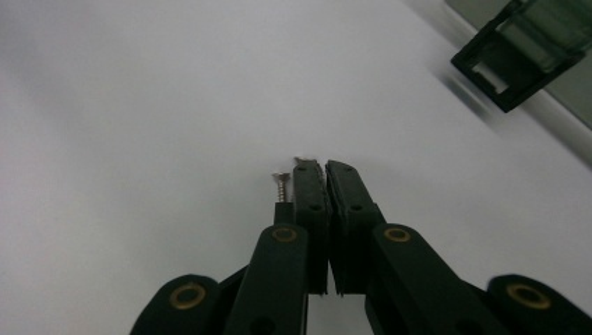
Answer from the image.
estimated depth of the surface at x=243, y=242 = 0.114 meters
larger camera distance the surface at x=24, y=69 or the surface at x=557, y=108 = the surface at x=24, y=69
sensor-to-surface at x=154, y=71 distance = 0.130 meters
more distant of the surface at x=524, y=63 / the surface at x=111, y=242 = the surface at x=111, y=242
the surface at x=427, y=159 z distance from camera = 0.114 meters
